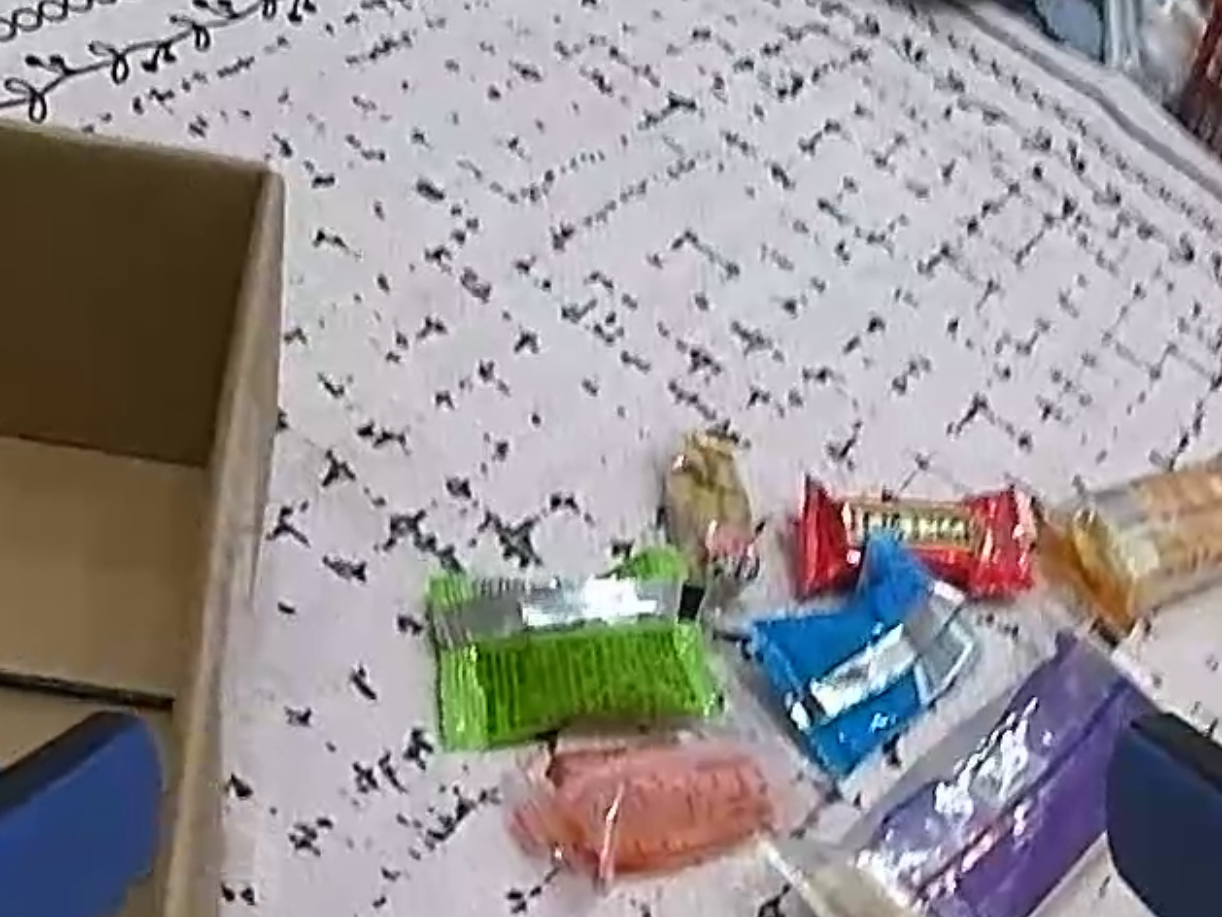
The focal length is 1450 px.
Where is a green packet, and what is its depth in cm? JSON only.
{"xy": [527, 684], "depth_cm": 32.0}
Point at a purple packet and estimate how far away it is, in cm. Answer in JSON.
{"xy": [991, 826], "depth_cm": 30.1}
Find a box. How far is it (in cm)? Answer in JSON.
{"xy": [20, 325], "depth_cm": 30.3}
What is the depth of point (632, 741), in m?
0.327
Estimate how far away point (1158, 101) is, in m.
0.674
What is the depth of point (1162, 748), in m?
0.120
